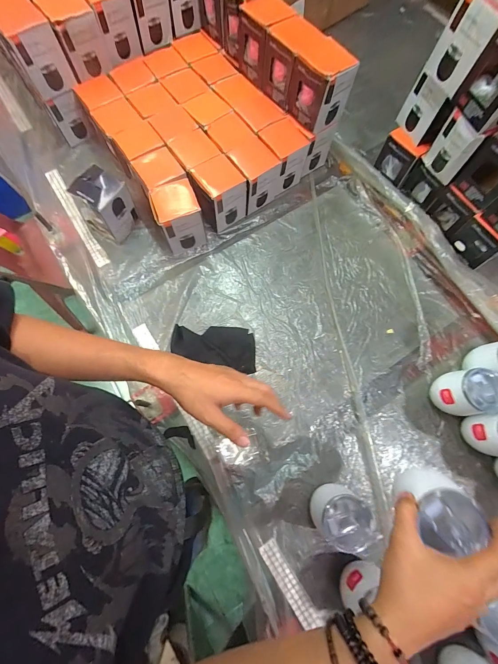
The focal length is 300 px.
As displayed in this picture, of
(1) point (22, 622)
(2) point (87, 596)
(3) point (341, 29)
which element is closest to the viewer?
(1) point (22, 622)

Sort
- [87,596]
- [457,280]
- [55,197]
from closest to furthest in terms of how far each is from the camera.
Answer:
[87,596] < [457,280] < [55,197]

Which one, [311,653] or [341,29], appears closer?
[311,653]

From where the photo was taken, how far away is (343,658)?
275 mm

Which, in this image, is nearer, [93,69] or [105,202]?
[105,202]

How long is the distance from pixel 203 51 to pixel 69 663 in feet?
3.626

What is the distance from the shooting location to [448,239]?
72.6 centimetres

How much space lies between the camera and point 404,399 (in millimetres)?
646

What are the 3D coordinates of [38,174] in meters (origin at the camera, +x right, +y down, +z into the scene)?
(-0.577, -0.431, 0.822)

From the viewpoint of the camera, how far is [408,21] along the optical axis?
104.2 centimetres

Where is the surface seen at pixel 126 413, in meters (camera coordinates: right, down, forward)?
(-0.165, 0.109, 0.403)

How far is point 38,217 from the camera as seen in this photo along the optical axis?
73.9 centimetres

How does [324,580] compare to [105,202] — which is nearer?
[324,580]

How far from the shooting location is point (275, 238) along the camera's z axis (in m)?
0.759

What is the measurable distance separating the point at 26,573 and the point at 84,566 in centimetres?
4.9

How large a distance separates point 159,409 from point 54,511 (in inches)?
16.63

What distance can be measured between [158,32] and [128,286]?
635 mm

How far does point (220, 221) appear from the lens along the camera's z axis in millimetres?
723

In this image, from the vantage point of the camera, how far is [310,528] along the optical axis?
22.25 inches

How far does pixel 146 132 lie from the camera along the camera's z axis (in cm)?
69.5

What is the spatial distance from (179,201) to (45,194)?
0.440 m

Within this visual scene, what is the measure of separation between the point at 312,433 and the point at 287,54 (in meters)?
0.794

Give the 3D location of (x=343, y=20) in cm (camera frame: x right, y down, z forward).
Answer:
(32.2, -105.8, 101.8)
